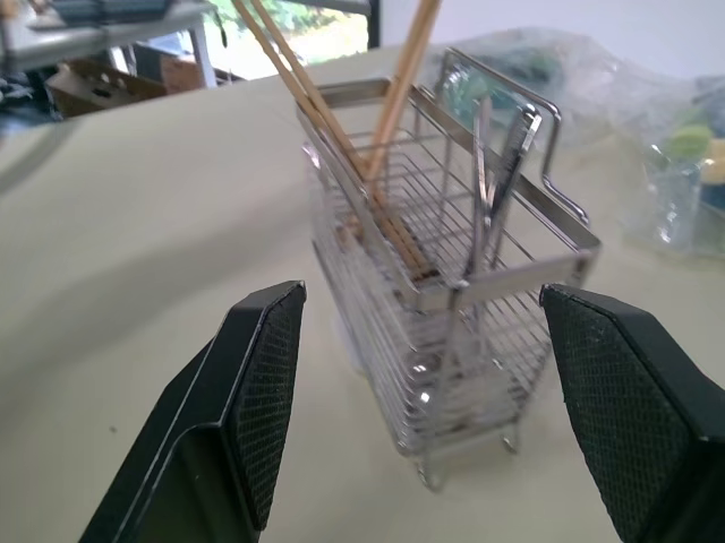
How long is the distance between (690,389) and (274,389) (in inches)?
2.43

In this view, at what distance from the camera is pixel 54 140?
1.829 feet

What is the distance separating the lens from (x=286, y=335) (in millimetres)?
86

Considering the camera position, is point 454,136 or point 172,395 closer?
point 172,395

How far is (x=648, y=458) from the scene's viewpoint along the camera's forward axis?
2.49 inches

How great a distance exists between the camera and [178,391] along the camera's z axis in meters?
0.062

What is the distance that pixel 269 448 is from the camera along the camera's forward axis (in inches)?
2.85

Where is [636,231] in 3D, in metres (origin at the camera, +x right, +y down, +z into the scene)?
(0.254, -0.037, 0.405)

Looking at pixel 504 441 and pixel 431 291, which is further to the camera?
pixel 504 441

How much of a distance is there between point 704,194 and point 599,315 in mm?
384

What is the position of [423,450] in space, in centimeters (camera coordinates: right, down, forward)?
(3.7, 10.1, 25.1)

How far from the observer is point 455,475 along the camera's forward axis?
24.1 centimetres

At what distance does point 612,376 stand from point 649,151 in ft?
1.380

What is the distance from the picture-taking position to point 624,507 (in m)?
0.068

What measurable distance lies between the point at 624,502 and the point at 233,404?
0.061 metres

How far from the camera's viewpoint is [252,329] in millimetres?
71

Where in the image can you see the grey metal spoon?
[511, 158]

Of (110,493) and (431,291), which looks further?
(431,291)
